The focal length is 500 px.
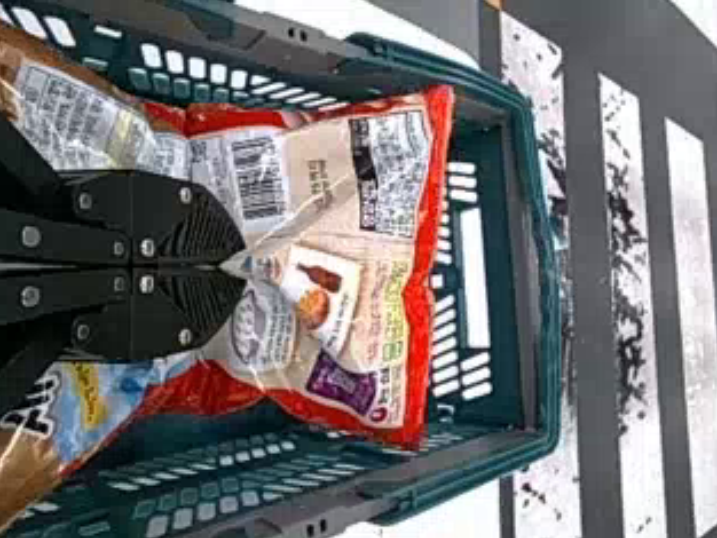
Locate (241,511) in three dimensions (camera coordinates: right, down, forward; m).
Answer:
(-0.046, 0.096, 0.200)

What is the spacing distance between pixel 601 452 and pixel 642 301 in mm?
771

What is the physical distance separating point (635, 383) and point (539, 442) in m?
2.251

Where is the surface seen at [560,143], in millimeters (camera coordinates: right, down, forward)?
(827, -518, 1967)

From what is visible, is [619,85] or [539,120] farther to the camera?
[619,85]

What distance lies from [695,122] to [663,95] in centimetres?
45.2

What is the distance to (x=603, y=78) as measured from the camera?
224.3 centimetres

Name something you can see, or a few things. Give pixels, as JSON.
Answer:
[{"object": "red-edged snack bag", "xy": [367, 269]}, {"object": "basket", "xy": [541, 278]}]

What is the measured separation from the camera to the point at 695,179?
9.218 ft

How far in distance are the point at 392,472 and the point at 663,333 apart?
8.566 feet

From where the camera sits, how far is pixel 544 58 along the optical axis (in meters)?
1.961

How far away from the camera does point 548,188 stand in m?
1.884

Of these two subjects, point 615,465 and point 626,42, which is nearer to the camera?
point 615,465

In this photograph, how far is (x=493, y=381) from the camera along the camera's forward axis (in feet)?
0.986

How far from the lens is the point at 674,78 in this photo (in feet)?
9.134

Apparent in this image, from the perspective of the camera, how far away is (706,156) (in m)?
2.968

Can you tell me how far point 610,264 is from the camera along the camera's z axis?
211.4cm

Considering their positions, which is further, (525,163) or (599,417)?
(599,417)
